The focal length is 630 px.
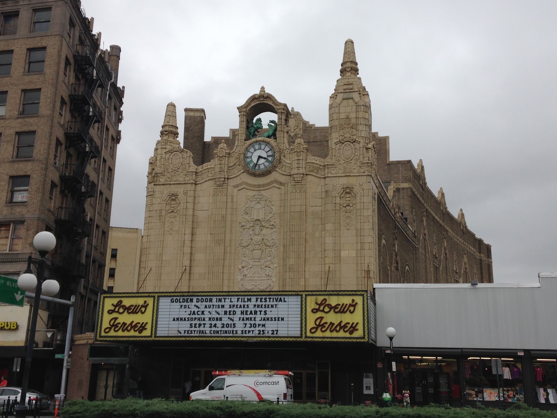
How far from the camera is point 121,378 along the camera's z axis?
127 ft

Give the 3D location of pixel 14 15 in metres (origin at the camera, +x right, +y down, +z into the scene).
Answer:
(-21.68, -15.88, 51.84)

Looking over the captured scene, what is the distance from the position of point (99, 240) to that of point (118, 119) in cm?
1418

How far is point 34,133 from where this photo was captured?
48.3m

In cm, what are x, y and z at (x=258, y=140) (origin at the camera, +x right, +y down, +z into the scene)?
(-125, -431, 3997)

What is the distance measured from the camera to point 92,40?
57062 mm

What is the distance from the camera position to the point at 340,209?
37.5 meters

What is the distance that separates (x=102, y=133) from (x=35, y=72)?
11.9 meters

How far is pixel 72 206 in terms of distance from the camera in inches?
2055

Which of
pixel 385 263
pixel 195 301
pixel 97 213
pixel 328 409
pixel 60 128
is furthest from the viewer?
pixel 97 213

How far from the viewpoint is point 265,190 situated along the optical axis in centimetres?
3922

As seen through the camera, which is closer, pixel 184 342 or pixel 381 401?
pixel 381 401

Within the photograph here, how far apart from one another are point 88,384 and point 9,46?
2799cm

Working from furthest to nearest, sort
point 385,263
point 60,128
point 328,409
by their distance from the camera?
point 60,128, point 385,263, point 328,409

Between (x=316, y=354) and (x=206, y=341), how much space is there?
615 cm

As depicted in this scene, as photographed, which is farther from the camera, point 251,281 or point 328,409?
point 251,281

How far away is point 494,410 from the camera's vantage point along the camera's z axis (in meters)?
20.4

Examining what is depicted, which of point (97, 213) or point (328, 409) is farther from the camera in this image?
point (97, 213)

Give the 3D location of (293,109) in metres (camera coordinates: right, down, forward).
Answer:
(1.37, -9.23, 58.62)

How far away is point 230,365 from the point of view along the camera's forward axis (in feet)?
118

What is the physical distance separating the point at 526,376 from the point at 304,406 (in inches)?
697

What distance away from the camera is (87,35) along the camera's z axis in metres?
55.9

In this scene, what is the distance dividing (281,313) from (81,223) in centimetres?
2485
